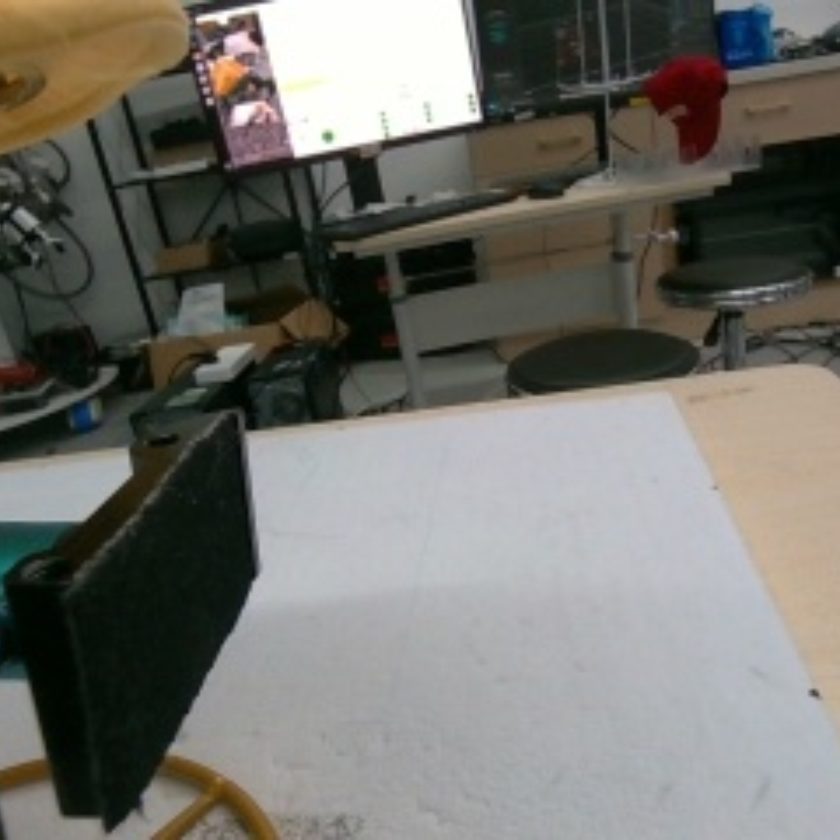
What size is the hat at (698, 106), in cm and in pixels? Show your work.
Physical size ≈ 18.5 cm
Opposite edges: (672, 60), (717, 139)
Size in pixels = √((717 - 672)² + (139 - 60)²) = 91 px
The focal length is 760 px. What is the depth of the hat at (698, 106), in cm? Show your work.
Distance from the camera = focal length × physical size / size in pixels = 760 × 18.5 / 91 = 154.5 cm
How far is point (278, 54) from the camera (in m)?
1.667
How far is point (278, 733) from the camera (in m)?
0.225
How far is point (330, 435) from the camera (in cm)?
45.6
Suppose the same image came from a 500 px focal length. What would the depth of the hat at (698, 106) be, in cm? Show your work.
Distance from the camera = focal length × physical size / size in pixels = 500 × 18.5 / 91 = 101.6 cm
